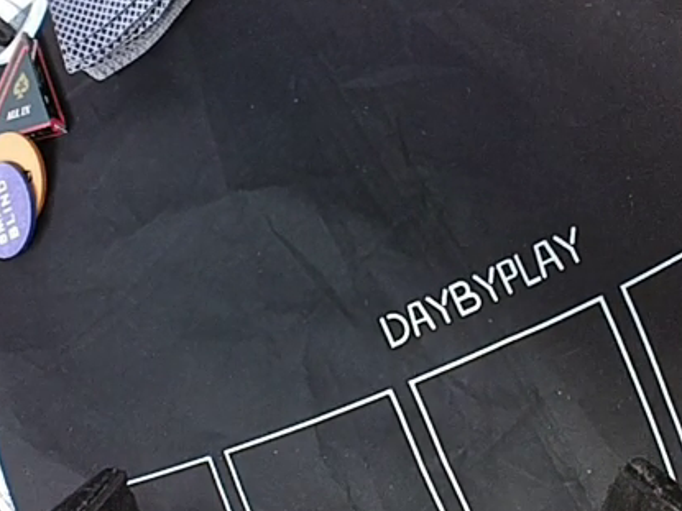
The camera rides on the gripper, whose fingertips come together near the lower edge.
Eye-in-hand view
how far ahead of the gripper tips is the purple disc along its axis
Looks like 15.3 centimeters.
Side of the purple disc with respect to the end effector: left or right?
For the purple disc, it's left.
